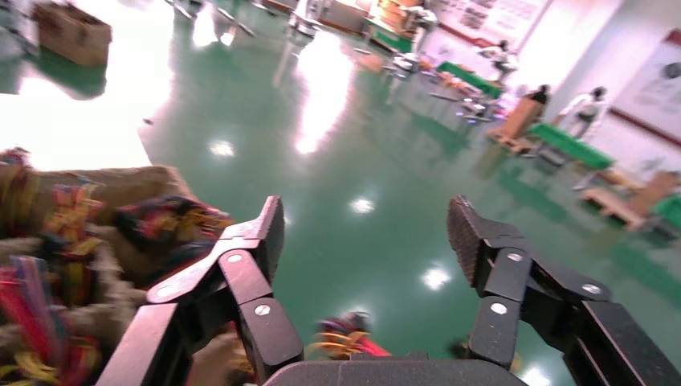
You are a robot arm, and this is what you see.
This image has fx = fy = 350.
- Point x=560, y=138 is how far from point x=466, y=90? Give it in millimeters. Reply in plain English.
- Taking depth into account, point x=466, y=90 and point x=560, y=138 are 2449mm apart.
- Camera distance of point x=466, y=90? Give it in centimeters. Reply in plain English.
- Point x=466, y=90 is at a depth of 732.5cm.
